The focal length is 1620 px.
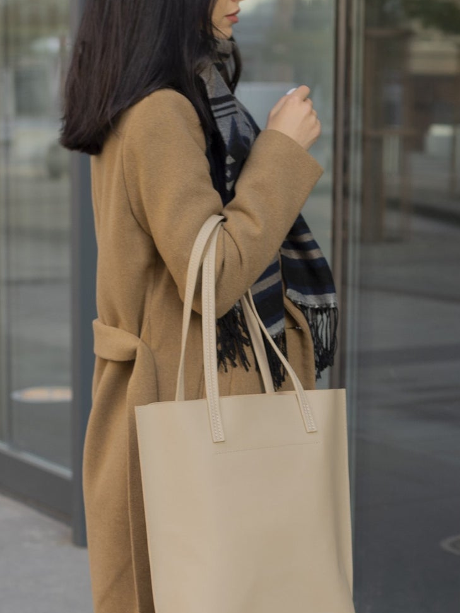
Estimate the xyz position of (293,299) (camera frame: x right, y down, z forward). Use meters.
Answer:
(0.11, -0.01, 2.73)

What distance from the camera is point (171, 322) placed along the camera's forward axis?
2.68m

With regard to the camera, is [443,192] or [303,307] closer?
[303,307]

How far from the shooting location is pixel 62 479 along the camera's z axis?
6.06m

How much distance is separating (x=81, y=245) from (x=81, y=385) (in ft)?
1.62

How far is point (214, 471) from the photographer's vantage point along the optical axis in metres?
2.47

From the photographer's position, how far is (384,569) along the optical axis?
15.4 feet

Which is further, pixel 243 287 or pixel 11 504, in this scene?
pixel 11 504

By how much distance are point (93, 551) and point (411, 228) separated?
6.61 feet

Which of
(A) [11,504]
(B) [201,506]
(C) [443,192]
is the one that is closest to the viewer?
(B) [201,506]

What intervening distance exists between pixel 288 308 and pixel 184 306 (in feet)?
0.93

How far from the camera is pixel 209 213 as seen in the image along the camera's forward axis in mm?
2530

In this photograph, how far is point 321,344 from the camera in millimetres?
2750

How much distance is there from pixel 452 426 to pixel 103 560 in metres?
1.94

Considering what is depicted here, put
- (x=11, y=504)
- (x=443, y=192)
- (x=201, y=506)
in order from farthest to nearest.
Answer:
(x=11, y=504), (x=443, y=192), (x=201, y=506)

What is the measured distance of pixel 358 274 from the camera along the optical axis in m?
4.71

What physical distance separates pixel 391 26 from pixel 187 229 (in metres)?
2.20

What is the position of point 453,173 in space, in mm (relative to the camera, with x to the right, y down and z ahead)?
(607, -362, 4430)

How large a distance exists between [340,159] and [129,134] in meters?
2.22

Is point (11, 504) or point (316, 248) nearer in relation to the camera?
point (316, 248)

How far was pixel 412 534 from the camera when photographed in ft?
15.2

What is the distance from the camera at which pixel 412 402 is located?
460cm

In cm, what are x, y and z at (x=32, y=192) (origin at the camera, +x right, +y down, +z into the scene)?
(-76, -44, 627)
